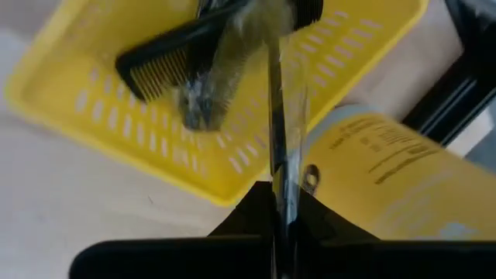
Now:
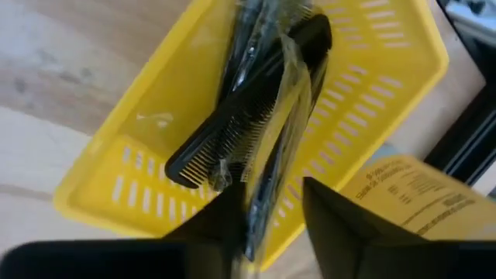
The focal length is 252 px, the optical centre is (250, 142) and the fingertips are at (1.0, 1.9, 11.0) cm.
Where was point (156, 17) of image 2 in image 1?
out of view
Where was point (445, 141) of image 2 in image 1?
[421, 104]
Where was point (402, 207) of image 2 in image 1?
[372, 154]
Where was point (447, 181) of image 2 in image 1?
[418, 136]
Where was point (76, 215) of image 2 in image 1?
[33, 112]
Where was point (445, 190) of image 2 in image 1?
[412, 141]
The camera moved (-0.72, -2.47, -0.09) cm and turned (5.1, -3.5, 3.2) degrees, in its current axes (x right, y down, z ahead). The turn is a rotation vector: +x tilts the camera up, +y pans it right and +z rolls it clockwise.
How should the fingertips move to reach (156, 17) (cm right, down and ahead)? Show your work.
In image 1: out of view, so can't triangulate
Depth ≈ 12.5 cm
Right of the camera = (x − centre x) × depth / focal length = (156 − 250) × 12.5 / 252 = -4.7 cm
Down from the camera = (y − centre y) × depth / focal length = (17 − 142) × 12.5 / 252 = -6.2 cm
Offset = (right, down, depth) − fingertips = (-4.7, -6.2, 12.5) − (1.0, 1.9, 11.0) = (-5.7, -8.1, 1.5) cm
Between the fingers? no
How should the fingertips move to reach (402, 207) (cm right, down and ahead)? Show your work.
In image 1: (372, 154)
Lens distortion: small
With the camera's turn undone = (372, 154) rotated by (-5.1, 3.5, -3.2) degrees = (394, 170)
Disparity in y = 170 − 207 = -37 px
Pixels from centre = 170 − 142 = 28 px
Depth = (focal length × move down − pixels from centre × move ahead) / disparity = (252 × (-2.47) − 28 × (-0.09)) / (-37) = (-622.44 − (-2.52)) / (-37) = -619.92 / (-37) = 16.8 cm
Right of the camera ≈ 10.3 cm
Down from the camera ≈ 4.4 cm
Offset = (right, down, depth) − fingertips = (10.3, 4.4, 16.8) − (1.0, 1.9, 11.0) = (9.3, 2.5, 5.8) cm
Between the fingers? no
